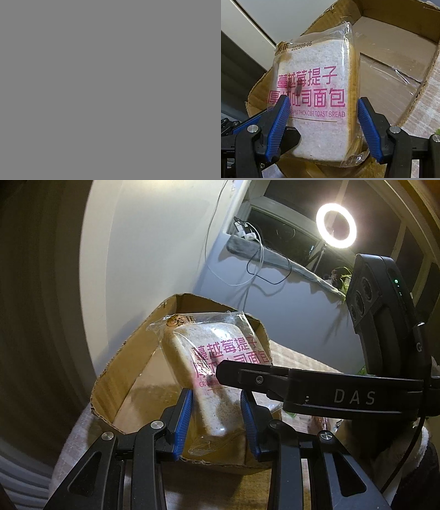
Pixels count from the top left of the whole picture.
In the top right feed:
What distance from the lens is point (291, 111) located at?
0.12 m

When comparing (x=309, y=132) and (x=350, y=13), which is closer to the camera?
(x=309, y=132)

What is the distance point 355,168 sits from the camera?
164 millimetres

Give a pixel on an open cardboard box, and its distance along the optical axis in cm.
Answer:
(400,58), 20.0 cm

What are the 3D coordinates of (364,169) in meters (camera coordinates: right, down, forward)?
(0.041, 0.098, 0.162)

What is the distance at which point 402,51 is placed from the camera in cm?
20.3

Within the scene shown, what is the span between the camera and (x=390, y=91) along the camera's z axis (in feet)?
0.61

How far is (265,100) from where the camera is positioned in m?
0.22

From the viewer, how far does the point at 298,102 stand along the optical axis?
0.392ft

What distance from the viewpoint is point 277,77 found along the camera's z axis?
13.6 centimetres

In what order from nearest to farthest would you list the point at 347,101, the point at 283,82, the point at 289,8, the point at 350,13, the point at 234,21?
the point at 347,101 → the point at 283,82 → the point at 234,21 → the point at 289,8 → the point at 350,13

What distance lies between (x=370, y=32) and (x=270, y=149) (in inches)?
9.14

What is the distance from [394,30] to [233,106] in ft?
1.47

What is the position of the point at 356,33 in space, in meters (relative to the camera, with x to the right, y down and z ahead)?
(0.045, -0.093, 0.246)

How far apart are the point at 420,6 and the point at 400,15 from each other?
44 millimetres

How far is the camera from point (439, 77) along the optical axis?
16.9cm

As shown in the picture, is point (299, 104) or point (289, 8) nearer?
point (299, 104)

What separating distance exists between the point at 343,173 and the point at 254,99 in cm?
15.6
